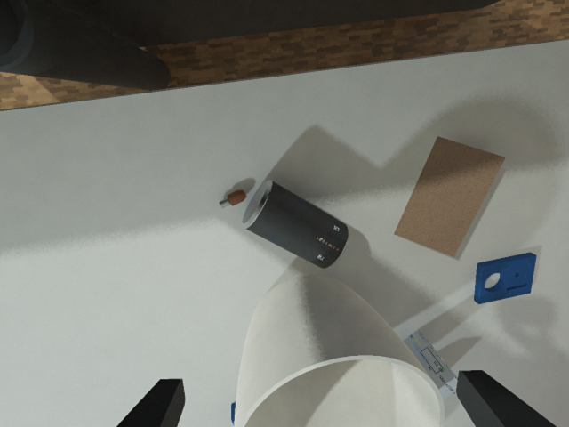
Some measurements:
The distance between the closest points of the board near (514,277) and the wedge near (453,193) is 8 centimeters.
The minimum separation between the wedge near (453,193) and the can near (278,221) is 9 centimeters.
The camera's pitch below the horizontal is 69 degrees.
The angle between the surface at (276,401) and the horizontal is 81 degrees.
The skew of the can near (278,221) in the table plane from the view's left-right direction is 33 degrees.
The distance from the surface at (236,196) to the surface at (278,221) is 7 centimeters.
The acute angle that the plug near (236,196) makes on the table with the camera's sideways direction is 24 degrees.
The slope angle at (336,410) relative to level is 81 degrees.
